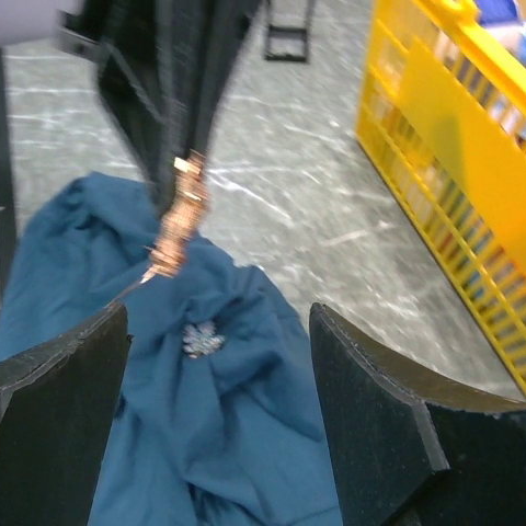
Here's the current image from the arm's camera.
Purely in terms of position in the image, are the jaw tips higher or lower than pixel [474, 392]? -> higher
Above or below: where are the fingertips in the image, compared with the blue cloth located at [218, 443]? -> above
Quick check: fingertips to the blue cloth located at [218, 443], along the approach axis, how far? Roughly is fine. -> ~3 cm
